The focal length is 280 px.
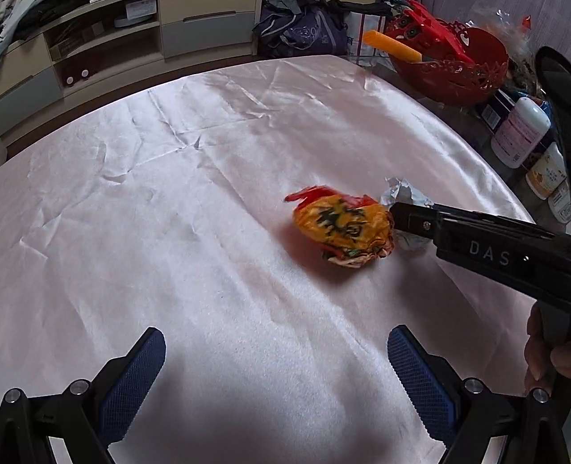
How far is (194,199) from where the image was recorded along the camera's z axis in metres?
0.19

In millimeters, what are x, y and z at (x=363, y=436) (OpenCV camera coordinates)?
(45, 114, 119)

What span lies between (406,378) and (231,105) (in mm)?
279

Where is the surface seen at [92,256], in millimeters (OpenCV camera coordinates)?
(-134, 15, 157)

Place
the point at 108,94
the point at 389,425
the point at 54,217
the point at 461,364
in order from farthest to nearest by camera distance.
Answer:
the point at 108,94 → the point at 54,217 → the point at 461,364 → the point at 389,425

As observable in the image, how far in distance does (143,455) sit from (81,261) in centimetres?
13.4

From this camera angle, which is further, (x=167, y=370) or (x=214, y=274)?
(x=214, y=274)

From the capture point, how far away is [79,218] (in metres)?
0.17

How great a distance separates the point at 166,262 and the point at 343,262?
109 millimetres

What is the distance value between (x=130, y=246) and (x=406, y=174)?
23.9 centimetres

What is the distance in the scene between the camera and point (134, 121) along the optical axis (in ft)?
0.79

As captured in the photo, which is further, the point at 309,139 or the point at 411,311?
the point at 309,139

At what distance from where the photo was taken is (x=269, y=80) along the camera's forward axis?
305 millimetres

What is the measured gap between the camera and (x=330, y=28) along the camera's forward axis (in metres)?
1.18

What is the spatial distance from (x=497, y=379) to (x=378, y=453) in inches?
4.45

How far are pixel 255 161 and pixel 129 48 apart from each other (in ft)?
4.65

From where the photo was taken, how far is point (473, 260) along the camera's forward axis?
0.330 feet

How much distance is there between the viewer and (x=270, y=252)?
0.18 m

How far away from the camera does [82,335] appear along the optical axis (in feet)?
0.42

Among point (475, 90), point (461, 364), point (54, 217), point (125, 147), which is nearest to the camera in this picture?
point (461, 364)

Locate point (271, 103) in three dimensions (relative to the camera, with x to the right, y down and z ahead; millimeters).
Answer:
(-14, -138, 272)

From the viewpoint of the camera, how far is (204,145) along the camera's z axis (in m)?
0.23

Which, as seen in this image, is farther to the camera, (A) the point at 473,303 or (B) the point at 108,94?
(B) the point at 108,94
